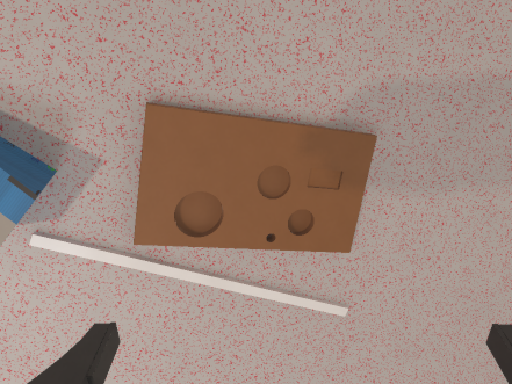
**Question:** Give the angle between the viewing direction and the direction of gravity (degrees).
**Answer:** 23

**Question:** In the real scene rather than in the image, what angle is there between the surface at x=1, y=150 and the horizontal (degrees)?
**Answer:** 90

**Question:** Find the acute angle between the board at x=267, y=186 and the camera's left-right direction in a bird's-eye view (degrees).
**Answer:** 9

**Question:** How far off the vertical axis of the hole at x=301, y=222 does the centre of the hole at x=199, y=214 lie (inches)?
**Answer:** 3.1

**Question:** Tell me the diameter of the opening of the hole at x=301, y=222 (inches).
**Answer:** 0.9

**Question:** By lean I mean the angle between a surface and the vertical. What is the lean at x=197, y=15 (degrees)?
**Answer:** 90

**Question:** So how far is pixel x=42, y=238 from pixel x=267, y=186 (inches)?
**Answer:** 6.2

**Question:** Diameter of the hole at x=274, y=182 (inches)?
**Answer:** 1.0

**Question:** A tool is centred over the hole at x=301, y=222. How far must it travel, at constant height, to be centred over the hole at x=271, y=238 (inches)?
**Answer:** 1.0

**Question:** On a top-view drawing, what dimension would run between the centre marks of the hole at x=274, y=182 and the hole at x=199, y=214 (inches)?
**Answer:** 2.3

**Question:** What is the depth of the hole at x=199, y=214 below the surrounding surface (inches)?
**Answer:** 0.3

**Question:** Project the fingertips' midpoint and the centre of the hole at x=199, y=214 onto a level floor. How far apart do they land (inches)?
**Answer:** 1.4

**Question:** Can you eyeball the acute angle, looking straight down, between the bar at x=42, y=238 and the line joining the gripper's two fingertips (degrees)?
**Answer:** 23

